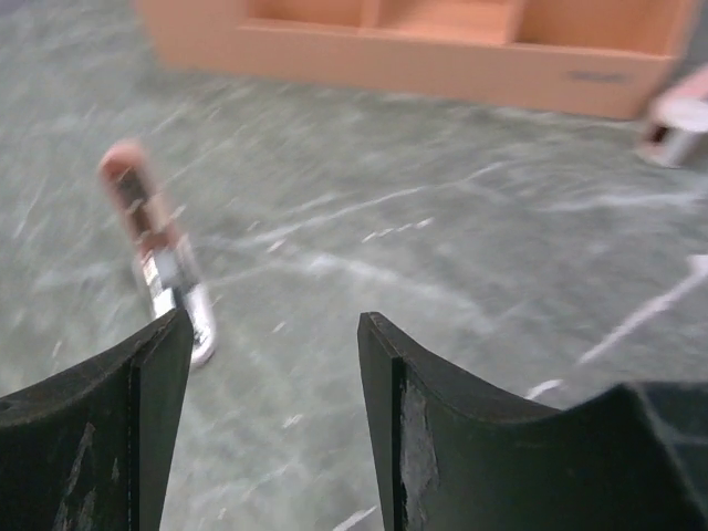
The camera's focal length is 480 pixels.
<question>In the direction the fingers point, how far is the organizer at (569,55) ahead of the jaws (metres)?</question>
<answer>about 0.170 metres</answer>
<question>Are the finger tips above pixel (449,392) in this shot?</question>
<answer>yes</answer>
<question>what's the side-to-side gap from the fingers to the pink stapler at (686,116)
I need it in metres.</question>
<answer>right: 0.206 metres</answer>
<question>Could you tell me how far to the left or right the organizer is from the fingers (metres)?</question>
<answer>right: 0.154 metres</answer>
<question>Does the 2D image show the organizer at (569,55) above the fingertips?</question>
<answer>yes</answer>
